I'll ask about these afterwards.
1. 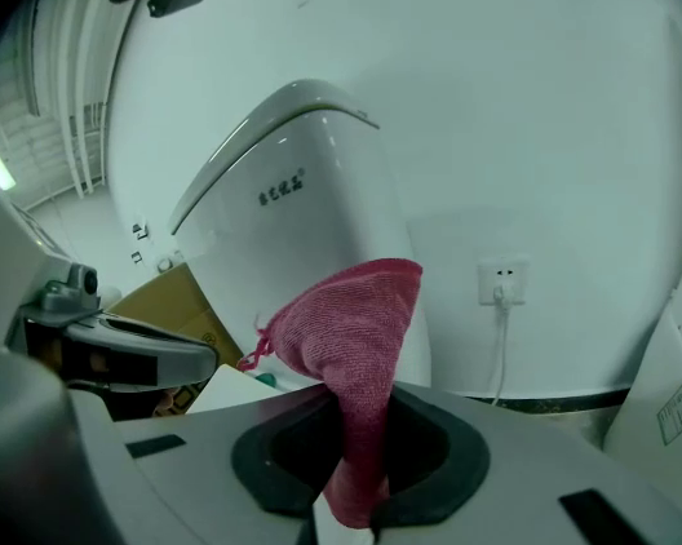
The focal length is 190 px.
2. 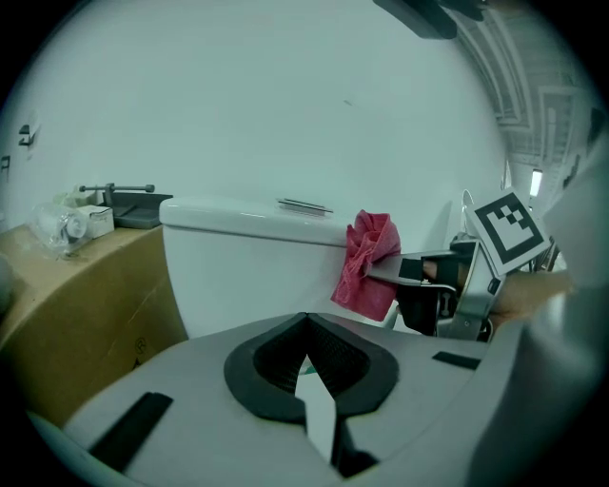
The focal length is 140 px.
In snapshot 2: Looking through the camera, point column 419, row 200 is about 47.6 cm away.
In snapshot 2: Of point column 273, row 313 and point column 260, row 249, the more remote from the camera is point column 273, row 313.
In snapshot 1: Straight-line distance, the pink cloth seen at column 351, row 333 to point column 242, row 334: 30.9 cm.
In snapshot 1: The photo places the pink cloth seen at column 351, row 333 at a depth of 9.2 cm.
